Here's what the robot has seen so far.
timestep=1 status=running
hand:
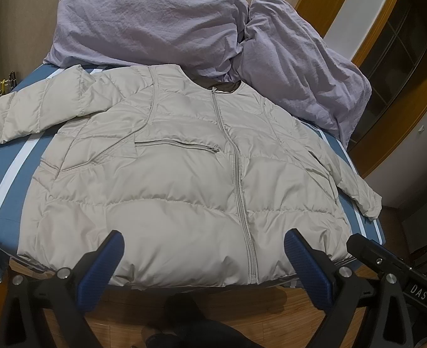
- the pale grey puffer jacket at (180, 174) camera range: 24.1 centimetres.
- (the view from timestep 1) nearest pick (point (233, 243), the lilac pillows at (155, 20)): Point (233, 243).
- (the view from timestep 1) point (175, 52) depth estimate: 46.5 centimetres.
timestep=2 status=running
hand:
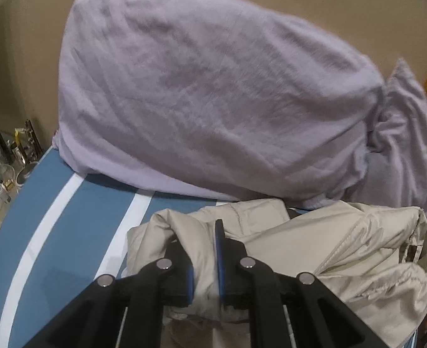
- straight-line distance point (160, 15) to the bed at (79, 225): 32.1 centimetres.
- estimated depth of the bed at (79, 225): 24.3 centimetres.
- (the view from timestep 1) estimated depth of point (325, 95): 59.4 centimetres.
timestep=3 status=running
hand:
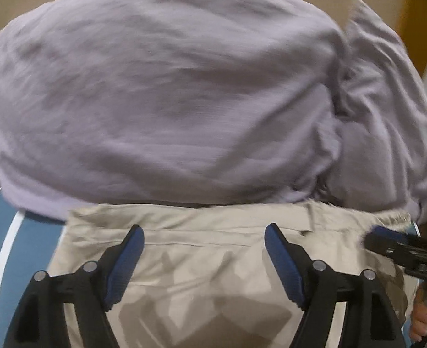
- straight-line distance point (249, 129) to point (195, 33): 11.1 centimetres.
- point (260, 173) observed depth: 23.8 centimetres.
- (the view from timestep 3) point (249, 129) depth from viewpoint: 19.7 centimetres.
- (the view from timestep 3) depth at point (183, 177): 21.3 centimetres.
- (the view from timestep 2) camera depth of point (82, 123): 24.9 centimetres.
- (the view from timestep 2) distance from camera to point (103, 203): 27.9 centimetres.
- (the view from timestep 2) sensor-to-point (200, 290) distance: 7.7 centimetres.
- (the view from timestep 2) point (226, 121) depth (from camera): 24.1 centimetres.
